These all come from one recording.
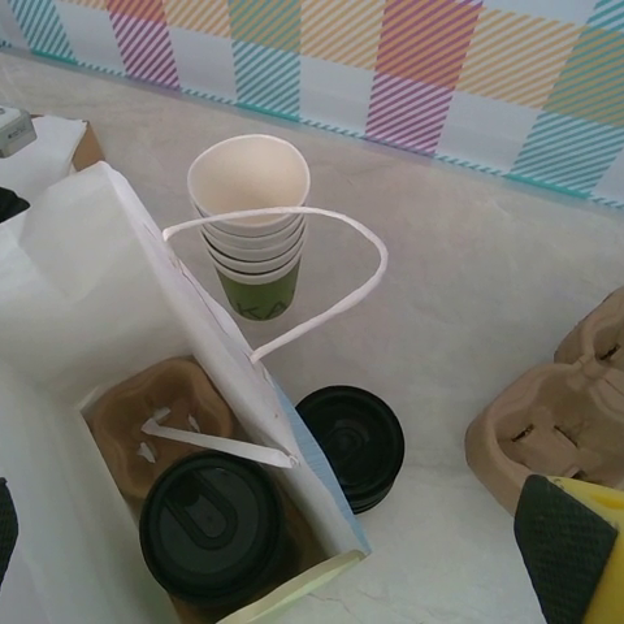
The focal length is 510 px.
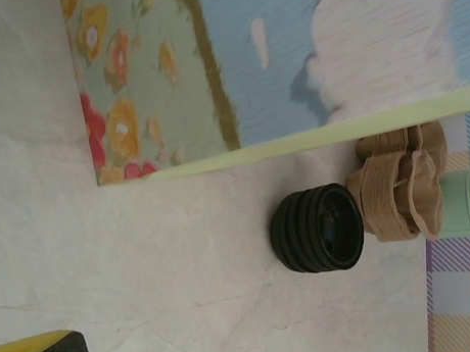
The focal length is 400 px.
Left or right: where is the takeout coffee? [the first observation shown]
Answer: left
